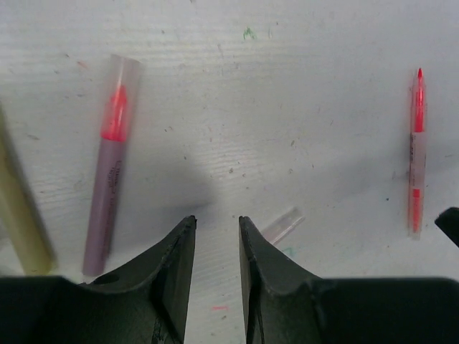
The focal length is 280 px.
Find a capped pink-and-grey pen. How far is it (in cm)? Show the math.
Position in the image: (108, 194)
Opposite edges: (91, 276), (126, 58)
Size in pixels = √((126 − 91)² + (276 − 58)²) = 221 px
Physical size ≈ 11.7 cm
Depth = focal length × physical size ÷ size in pixels = 280 × 11.7 ÷ 221 = 14.8 cm
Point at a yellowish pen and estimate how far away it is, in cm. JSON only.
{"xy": [21, 223], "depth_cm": 13.1}
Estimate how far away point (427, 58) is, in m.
0.20
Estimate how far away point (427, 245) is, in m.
0.27
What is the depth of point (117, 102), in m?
0.13
